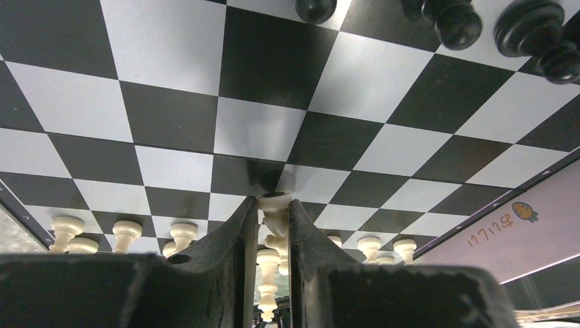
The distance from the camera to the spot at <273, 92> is 0.10 m.
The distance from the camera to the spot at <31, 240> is 0.23 m.
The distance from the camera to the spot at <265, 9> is 0.08 m.
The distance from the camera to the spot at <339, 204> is 0.17 m.
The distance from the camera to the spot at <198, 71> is 0.09 m.
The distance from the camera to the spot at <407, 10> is 0.08 m.
